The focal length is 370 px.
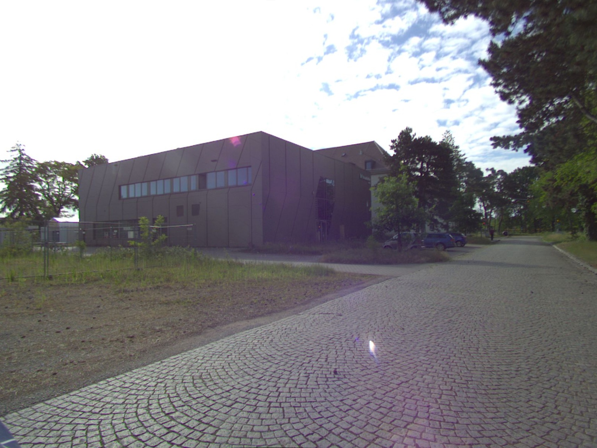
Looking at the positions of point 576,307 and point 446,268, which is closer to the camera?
point 576,307

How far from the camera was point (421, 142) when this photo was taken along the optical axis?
59.5 meters

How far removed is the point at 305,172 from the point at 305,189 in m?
1.75

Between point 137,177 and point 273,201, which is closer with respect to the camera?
point 273,201

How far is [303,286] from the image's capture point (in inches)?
432

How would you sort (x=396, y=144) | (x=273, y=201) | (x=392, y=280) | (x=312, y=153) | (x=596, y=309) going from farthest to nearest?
(x=396, y=144) > (x=312, y=153) > (x=273, y=201) > (x=392, y=280) > (x=596, y=309)

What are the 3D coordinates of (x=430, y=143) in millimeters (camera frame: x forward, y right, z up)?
(60312, 20638, 12415)

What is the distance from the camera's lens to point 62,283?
10790mm

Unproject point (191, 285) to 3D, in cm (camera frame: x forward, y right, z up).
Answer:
(1104, -324, -180)

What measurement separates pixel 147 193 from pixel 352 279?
33530 millimetres

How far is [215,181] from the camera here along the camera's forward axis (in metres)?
38.6

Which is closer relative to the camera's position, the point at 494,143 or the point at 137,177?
the point at 494,143

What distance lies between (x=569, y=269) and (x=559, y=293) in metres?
7.12

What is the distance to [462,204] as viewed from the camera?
51404mm

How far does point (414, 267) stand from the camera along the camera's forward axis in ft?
55.1

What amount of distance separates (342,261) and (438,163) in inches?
1804

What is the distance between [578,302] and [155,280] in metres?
11.5

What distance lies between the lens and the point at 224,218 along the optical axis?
112 feet

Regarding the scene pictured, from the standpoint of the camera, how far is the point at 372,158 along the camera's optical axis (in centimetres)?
7174

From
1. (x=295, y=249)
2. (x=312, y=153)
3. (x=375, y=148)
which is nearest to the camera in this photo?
(x=295, y=249)

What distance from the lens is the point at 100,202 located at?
44.4 m

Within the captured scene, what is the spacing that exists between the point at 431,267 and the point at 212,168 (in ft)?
78.5

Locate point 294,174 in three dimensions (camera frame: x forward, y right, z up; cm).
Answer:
(3657, -47, 470)
